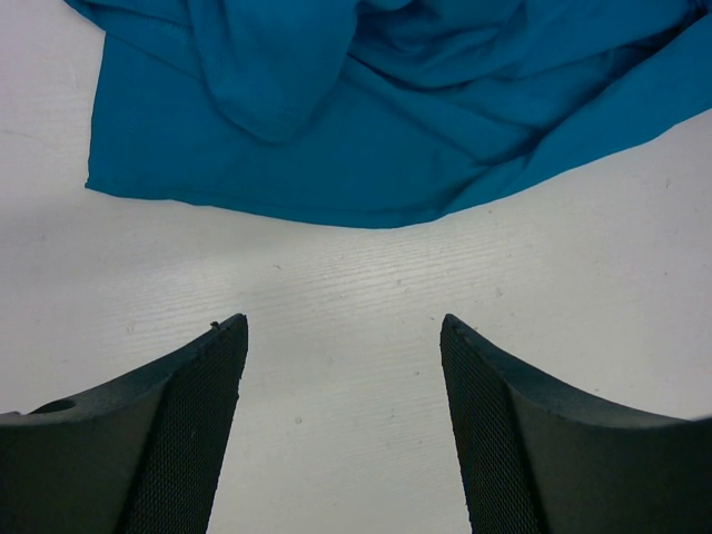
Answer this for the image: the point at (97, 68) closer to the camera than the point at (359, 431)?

Yes

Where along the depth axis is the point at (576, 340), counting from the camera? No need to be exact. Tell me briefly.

Somewhere near 32 cm.

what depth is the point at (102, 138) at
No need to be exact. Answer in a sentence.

The camera is 22 cm from the point at (102, 138).

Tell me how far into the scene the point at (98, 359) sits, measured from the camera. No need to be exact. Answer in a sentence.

I'd estimate 25 cm.

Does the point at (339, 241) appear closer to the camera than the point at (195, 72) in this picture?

No

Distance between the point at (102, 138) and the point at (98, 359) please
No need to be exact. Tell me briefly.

roughly 13 cm

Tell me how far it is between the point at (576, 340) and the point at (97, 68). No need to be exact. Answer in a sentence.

My estimate is 35 cm.

